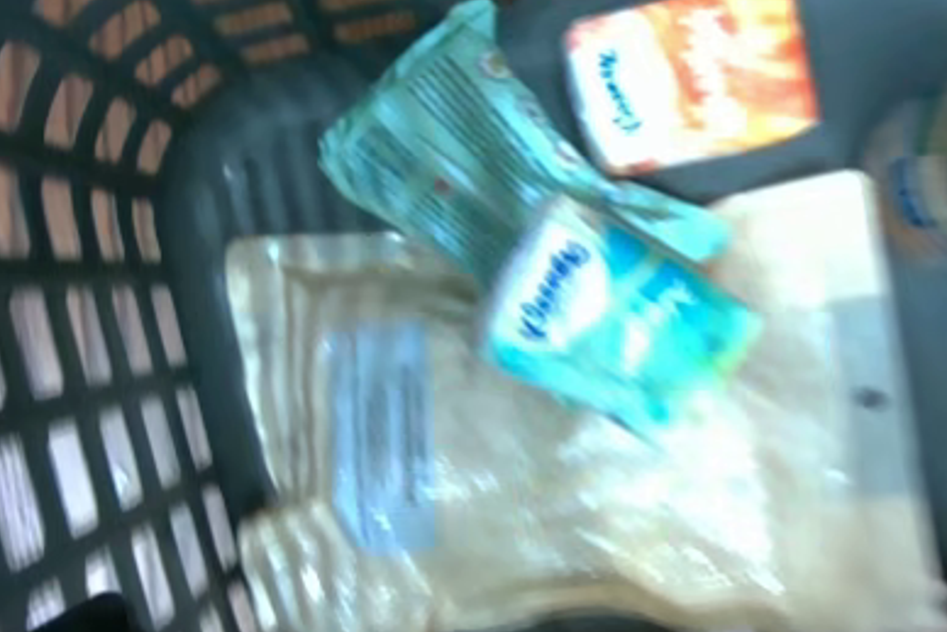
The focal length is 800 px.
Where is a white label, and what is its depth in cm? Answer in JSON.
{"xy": [384, 508], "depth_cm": 26.7}
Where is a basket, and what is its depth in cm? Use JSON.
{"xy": [37, 93], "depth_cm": 20.0}
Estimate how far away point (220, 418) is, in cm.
27.9
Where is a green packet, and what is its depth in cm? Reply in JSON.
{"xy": [450, 157], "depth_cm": 26.2}
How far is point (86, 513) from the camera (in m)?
0.200
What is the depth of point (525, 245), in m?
0.224
